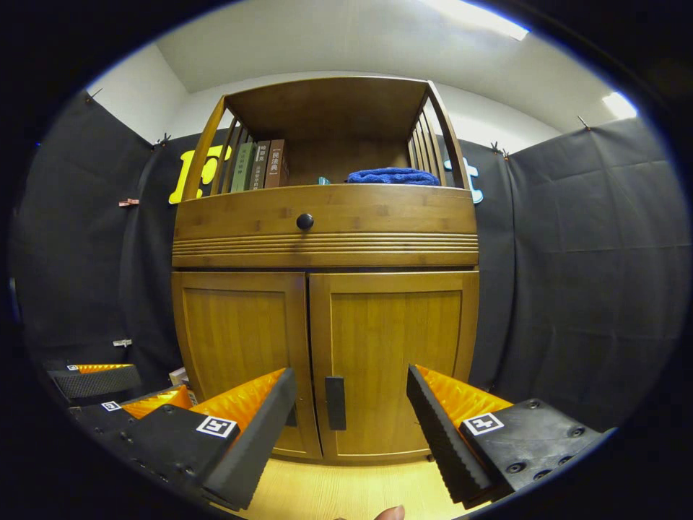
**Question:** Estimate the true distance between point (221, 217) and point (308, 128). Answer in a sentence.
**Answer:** That's roughly 602 mm.

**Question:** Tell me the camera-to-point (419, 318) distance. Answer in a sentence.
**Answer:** Point (419, 318) sits about 338 mm away.

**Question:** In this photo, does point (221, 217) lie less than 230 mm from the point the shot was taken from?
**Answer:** nope

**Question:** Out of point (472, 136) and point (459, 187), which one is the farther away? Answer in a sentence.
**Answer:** That's point (472, 136).

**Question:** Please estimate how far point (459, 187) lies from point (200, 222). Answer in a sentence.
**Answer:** The distance is about 497 mm.

